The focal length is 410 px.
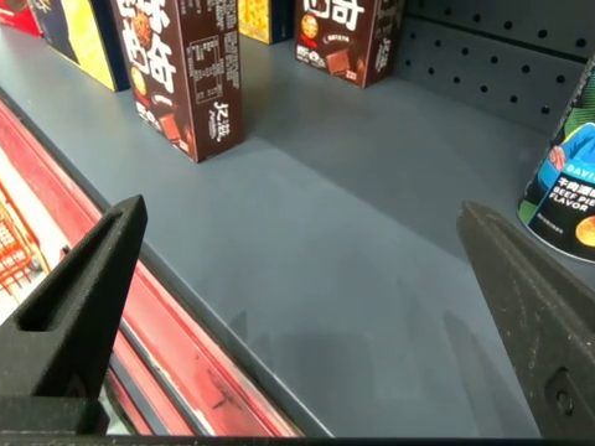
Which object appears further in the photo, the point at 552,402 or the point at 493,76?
the point at 493,76

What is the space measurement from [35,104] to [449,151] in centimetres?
36.0

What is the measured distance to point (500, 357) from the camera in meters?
0.193

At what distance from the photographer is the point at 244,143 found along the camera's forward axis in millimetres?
324

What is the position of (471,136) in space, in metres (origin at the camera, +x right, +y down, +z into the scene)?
(0.145, -0.072, 0.345)

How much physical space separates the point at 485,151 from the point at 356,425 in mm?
246

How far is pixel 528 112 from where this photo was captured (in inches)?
15.07

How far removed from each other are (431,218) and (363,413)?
134mm

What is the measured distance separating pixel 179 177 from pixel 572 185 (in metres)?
0.245

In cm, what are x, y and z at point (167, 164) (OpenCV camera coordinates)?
(-9.6, -4.4, 29.6)

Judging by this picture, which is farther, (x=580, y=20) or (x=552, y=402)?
(x=580, y=20)

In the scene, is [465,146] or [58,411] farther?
[465,146]

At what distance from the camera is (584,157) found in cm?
22.8

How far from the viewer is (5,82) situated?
14.94 inches

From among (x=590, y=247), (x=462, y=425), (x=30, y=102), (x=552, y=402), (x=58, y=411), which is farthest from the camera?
(x=30, y=102)

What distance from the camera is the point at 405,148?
0.328 meters

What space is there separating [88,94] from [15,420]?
0.380m

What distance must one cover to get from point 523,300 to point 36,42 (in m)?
0.570

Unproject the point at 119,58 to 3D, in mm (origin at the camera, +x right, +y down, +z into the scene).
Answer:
(-168, -156, 374)

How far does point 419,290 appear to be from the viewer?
0.222m

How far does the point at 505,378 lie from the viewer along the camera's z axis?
7.36 inches

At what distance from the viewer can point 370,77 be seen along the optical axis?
17.18 inches

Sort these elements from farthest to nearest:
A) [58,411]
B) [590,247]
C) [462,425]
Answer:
1. [590,247]
2. [462,425]
3. [58,411]
